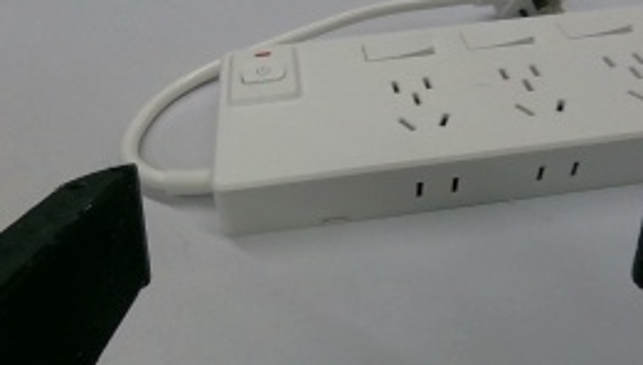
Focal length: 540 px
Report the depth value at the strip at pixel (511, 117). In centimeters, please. 19.1 cm or so.
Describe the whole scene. A white power strip lies on a plain pale surface, with its white cord looping around behind it. It has a power button at one end, sockets with small switches on top, and more slots along its side. Dark gripper fingers show at the left and right edges of the view.
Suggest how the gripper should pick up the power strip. Grip its body across the narrow width, not the cord.
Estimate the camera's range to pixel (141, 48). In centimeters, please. Around 29.2 cm.
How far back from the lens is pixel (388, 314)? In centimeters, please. 16.8 cm or so.
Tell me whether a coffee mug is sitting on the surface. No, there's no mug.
